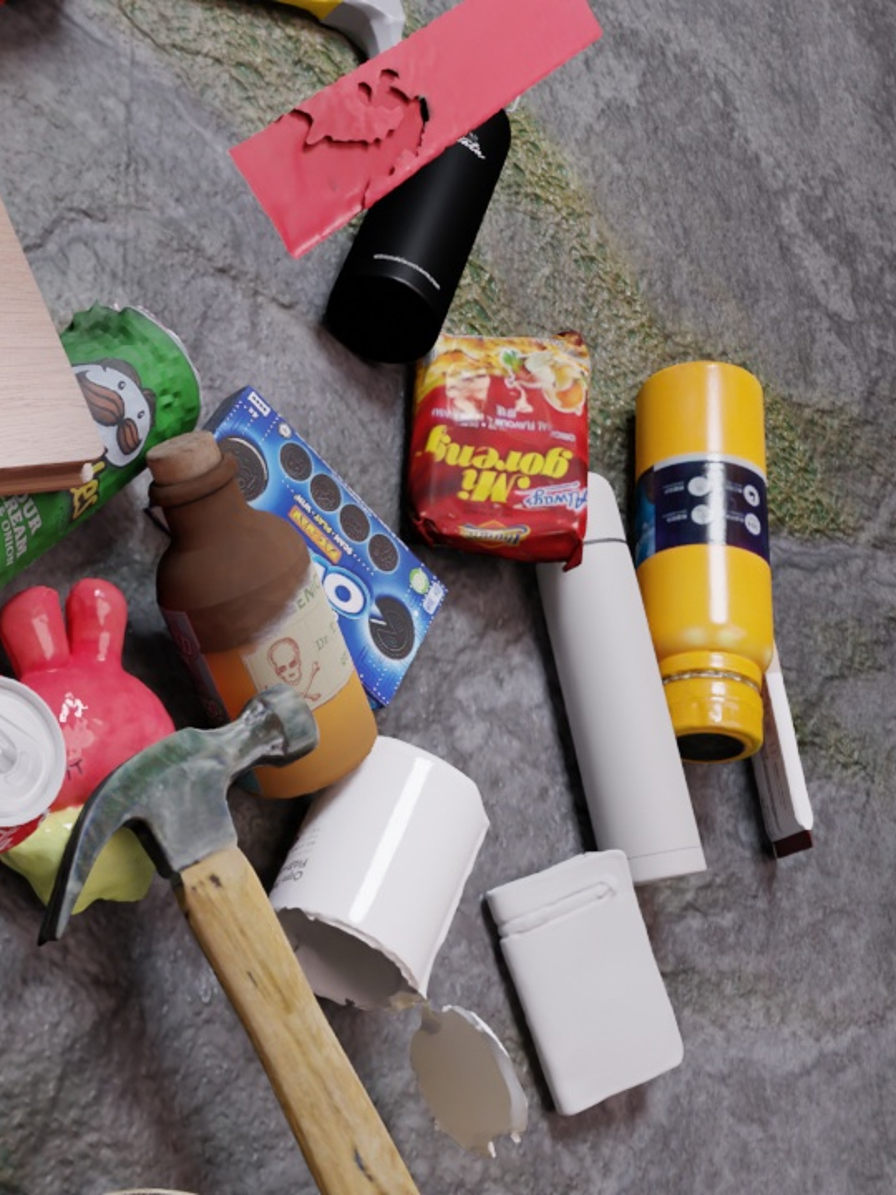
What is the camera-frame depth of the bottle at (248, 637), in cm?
64.6
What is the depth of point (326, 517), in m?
0.718
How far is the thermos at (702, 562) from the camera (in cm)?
89.1
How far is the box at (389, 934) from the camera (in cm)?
66.0
